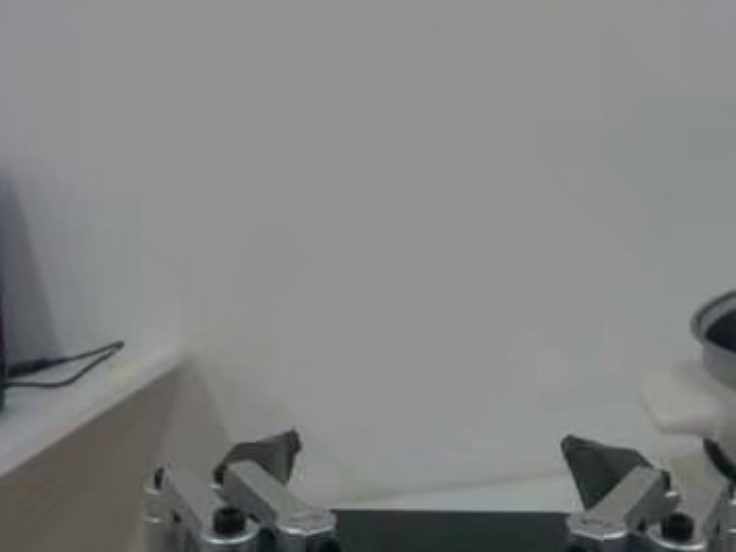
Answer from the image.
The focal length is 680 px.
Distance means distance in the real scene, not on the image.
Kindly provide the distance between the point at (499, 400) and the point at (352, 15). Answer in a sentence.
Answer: They're about 17.0 inches apart.
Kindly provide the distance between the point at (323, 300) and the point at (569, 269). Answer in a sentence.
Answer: They're about 10.4 inches apart.
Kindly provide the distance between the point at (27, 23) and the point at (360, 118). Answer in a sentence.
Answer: They're about 15.7 inches apart.
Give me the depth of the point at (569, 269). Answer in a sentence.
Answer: I'd estimate 27.1 inches.
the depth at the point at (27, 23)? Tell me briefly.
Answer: Looks like 31.0 inches.
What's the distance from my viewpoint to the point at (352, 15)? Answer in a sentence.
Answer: That's 27.8 inches.
